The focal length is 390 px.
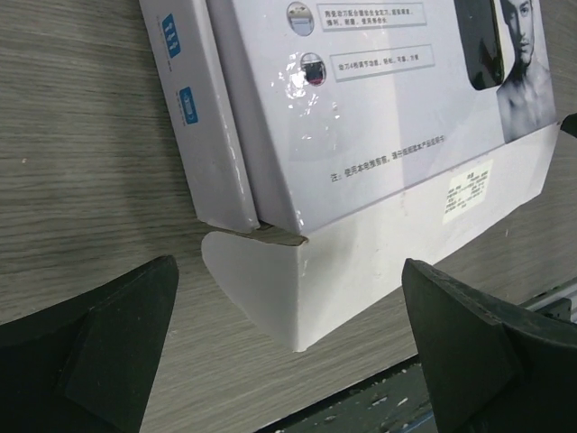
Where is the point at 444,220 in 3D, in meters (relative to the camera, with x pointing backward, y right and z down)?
(-0.212, 0.086, 0.002)

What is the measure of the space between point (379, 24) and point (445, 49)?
0.05 m

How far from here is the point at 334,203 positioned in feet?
0.52

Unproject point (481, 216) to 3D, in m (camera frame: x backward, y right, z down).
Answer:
(-0.241, 0.121, 0.000)

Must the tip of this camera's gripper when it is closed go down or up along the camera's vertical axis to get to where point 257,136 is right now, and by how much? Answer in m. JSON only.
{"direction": "up", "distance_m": 0.050}

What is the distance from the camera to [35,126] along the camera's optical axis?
0.558ft

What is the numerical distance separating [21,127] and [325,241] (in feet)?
0.45

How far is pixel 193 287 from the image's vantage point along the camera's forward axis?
0.22 meters

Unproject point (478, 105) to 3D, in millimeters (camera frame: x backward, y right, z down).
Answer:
(-224, 111, -65)

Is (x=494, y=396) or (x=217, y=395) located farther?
(x=217, y=395)

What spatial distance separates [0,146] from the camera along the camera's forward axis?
164mm

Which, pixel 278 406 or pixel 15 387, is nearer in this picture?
pixel 15 387

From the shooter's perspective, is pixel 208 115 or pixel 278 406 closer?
pixel 208 115

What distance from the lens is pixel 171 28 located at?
16.6 centimetres

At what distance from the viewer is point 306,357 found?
278 millimetres

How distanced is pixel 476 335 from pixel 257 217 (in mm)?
99

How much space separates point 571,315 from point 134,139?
0.66 meters

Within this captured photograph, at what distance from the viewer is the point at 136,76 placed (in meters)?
0.19

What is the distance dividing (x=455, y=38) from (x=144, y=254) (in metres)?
0.20

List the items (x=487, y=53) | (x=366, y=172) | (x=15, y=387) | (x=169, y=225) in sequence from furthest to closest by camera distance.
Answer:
(x=487, y=53)
(x=169, y=225)
(x=366, y=172)
(x=15, y=387)

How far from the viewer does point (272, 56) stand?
0.15 meters

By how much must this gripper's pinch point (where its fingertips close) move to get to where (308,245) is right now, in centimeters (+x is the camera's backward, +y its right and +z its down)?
(-0.1, 0.8, -0.8)

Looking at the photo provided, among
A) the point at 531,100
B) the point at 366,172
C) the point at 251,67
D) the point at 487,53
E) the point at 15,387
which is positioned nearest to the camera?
the point at 15,387

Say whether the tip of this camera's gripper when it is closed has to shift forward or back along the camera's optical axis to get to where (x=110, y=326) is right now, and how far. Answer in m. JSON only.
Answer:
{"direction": "back", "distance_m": 0.053}

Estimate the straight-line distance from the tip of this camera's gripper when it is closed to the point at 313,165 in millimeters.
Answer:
40

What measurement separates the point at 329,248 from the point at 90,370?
0.313ft

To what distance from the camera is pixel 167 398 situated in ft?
0.72
